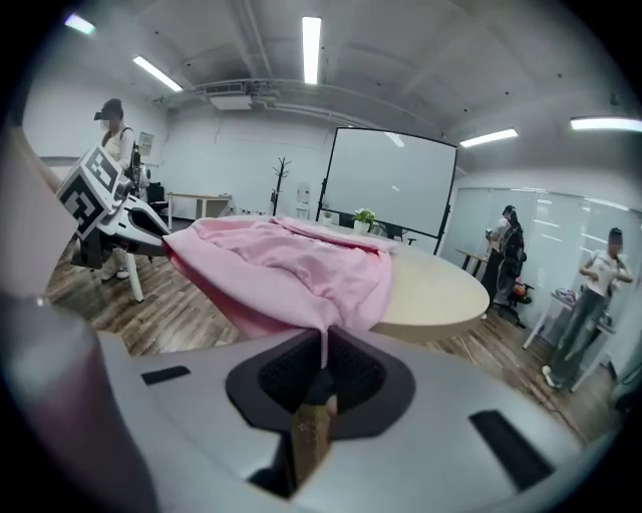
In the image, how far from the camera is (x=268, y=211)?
3189mm

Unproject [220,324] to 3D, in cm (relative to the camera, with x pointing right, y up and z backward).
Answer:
(-74.9, -49.3, -87.4)

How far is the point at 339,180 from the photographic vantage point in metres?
1.416

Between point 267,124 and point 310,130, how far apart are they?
3.360ft

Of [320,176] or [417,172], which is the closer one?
[417,172]

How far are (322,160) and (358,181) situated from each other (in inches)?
87.40

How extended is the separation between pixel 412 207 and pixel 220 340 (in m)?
1.805

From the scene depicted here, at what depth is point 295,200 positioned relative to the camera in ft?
10.445

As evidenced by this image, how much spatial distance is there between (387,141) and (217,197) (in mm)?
3148

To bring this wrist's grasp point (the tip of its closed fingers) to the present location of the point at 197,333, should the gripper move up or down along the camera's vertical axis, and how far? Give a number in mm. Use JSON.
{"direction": "down", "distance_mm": 456}

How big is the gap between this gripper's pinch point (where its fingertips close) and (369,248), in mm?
283

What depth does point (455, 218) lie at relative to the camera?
341.3cm

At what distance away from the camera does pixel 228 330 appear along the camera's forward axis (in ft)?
2.796

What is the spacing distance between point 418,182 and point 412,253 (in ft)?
3.243

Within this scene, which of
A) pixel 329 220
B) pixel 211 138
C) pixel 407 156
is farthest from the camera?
pixel 211 138

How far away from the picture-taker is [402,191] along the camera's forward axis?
4.060ft

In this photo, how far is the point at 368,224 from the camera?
82.7 cm

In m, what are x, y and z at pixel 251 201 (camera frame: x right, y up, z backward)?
(-1.709, 1.177, -3.103)

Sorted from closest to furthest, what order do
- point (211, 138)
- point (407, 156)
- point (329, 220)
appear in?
1. point (329, 220)
2. point (407, 156)
3. point (211, 138)

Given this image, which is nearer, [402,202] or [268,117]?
[402,202]

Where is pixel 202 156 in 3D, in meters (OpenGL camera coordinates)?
(-3.081, 2.402, -2.705)

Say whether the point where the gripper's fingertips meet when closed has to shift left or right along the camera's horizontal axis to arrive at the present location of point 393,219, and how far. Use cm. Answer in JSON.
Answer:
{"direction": "right", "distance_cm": 62.8}

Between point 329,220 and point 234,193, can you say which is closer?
point 329,220

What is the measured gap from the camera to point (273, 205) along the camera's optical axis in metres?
3.160

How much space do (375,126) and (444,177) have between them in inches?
93.22

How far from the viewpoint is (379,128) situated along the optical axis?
2.476 meters

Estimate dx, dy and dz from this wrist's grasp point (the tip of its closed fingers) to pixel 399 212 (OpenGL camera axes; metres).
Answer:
(0.677, 0.432, -1.185)
